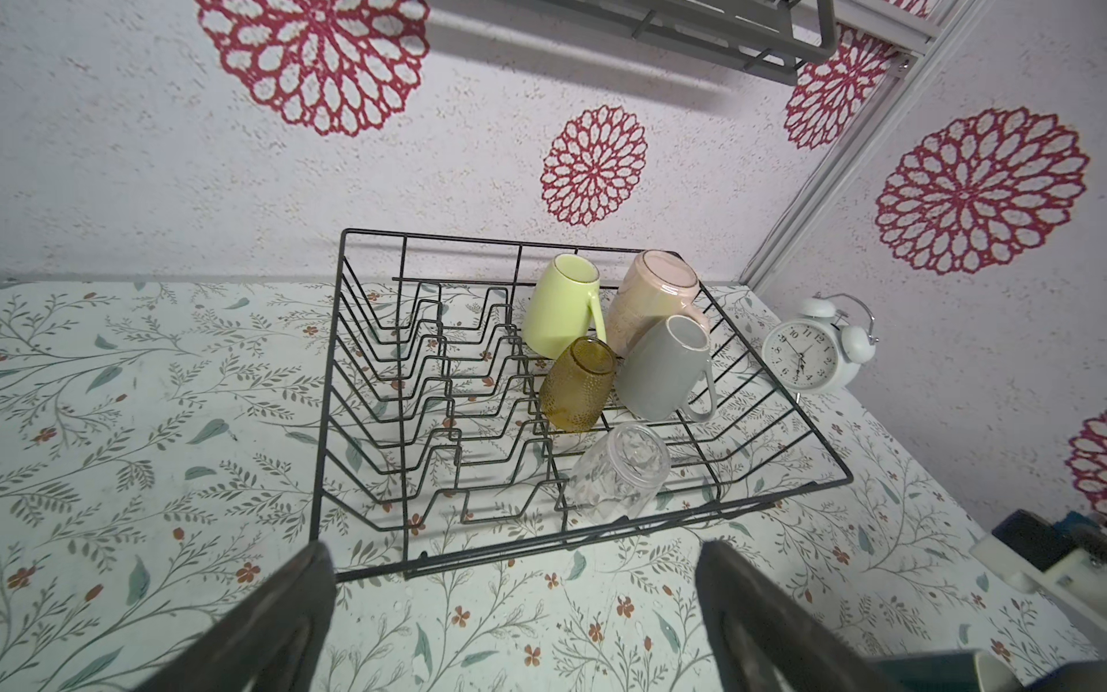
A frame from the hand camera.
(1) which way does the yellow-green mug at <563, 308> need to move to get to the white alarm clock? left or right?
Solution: right
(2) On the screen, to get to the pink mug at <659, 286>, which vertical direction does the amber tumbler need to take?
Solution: up
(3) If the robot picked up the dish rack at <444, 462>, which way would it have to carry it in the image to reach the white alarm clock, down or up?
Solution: up
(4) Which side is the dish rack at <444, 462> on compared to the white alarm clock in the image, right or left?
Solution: left
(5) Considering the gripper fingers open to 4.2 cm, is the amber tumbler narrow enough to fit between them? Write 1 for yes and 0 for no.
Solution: 0
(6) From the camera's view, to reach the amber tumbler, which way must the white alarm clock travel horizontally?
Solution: left
